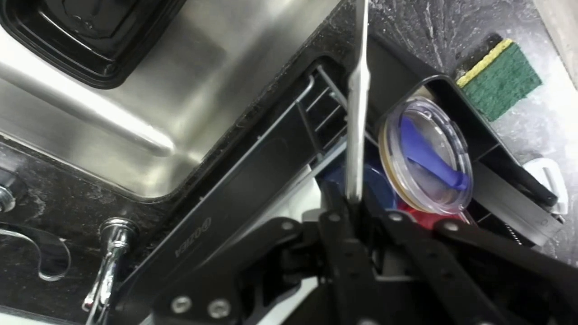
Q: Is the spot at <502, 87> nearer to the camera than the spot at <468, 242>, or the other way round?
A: The nearer one is the spot at <468, 242>.
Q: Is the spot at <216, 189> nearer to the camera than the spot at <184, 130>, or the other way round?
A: The nearer one is the spot at <216, 189>.
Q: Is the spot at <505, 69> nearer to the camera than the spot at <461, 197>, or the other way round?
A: The nearer one is the spot at <461, 197>.
